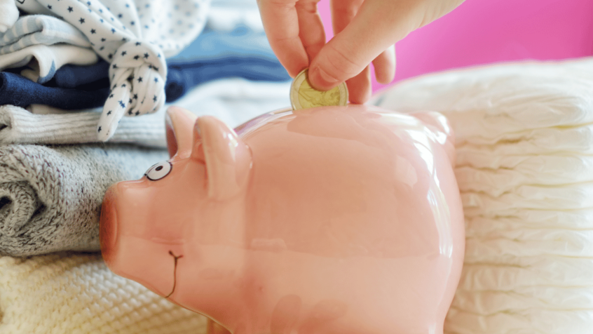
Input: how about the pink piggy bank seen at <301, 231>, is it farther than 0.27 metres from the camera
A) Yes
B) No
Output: A
